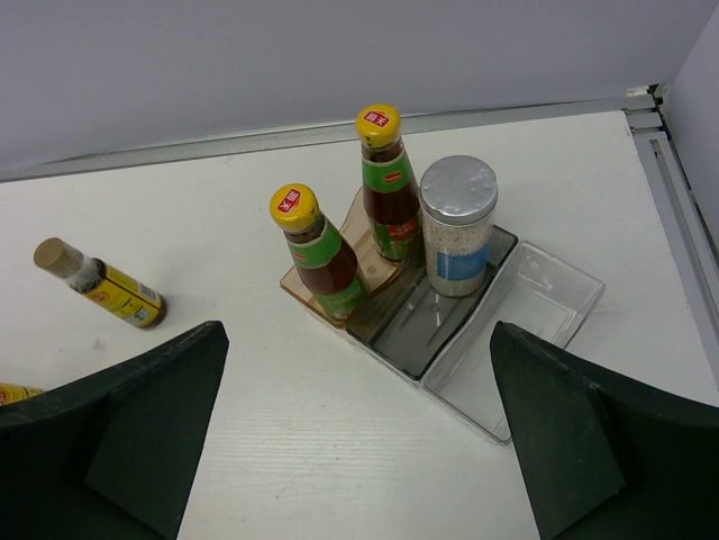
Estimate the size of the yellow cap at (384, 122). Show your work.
True span ≈ 3.1 cm
Edges: (357, 132), (399, 118)
Span in pixels = √((399 − 357)² + (132 − 118)²) = 44 px
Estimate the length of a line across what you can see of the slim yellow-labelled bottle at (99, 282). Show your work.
True span ≈ 3.7 cm
Edges: (90, 299), (110, 265)
Span in pixels = √((110 − 90)² + (299 − 265)²) = 39 px
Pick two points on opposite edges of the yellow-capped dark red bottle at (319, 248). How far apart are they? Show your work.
True span ≈ 4.2 cm
Edges: (295, 266), (339, 235)
Span in pixels = √((339 − 295)² + (266 − 235)²) = 54 px
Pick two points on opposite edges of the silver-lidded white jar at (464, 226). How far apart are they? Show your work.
True span ≈ 5.2 cm
Edges: (422, 226), (491, 226)
Span in pixels = 491 − 422 = 69 px
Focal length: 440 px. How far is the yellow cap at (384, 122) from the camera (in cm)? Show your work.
Depth = focal length × true span / span in pixels = 440 × 3.1 / 44 = 31.0 cm
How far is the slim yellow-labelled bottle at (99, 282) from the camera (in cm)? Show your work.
Depth = focal length × true span / span in pixels = 440 × 3.7 / 39 = 41.7 cm
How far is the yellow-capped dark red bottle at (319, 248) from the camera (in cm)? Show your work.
Depth = focal length × true span / span in pixels = 440 × 4.2 / 54 = 34.2 cm
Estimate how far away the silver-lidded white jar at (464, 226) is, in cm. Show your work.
Depth = focal length × true span / span in pixels = 440 × 5.2 / 69 = 33.2 cm
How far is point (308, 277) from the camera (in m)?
0.355
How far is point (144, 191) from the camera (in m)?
0.590
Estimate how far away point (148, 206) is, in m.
0.578
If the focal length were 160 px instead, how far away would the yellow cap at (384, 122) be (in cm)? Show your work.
Depth = focal length × true span / span in pixels = 160 × 3.1 / 44 = 11.3 cm
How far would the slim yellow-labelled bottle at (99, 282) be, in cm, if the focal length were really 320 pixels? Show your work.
Depth = focal length × true span / span in pixels = 320 × 3.7 / 39 = 30.4 cm
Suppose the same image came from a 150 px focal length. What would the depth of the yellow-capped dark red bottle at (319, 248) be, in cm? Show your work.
Depth = focal length × true span / span in pixels = 150 × 4.2 / 54 = 11.7 cm
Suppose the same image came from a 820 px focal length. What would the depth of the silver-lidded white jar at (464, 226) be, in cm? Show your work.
Depth = focal length × true span / span in pixels = 820 × 5.2 / 69 = 61.8 cm
